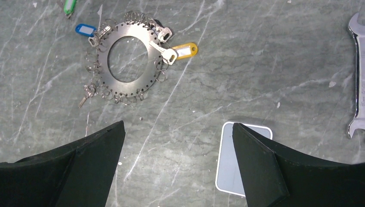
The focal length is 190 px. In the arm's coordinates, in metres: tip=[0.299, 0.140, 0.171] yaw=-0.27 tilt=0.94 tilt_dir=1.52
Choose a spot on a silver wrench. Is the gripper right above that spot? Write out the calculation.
Silver wrench: pixel (356, 73)
Where the gripper would land: (212, 118)
Gap right in the image ≈ 0.197 m
Gap up in the image ≈ 0.062 m
Image right, in the arm's axes = (cos(yaw), sin(yaw)) = (cos(-0.27), sin(-0.27)) = (0.964, -0.267)
Image up, in the arm's axes = (-sin(yaw), cos(yaw)) = (0.267, 0.964)
Move = gap right * image right + gap up * image up = 0.197 * (0.964, -0.267) + 0.062 * (0.267, 0.964) = (0.206, 0.007) m
New position = tip + move = (0.299, 0.140) + (0.206, 0.007) = (0.505, 0.147) m
Distance to move = sqrt(0.206^2 + 0.007^2) = 0.206 m
Lined up (within 0.02 m)? 0.206 >= 0.02, so no
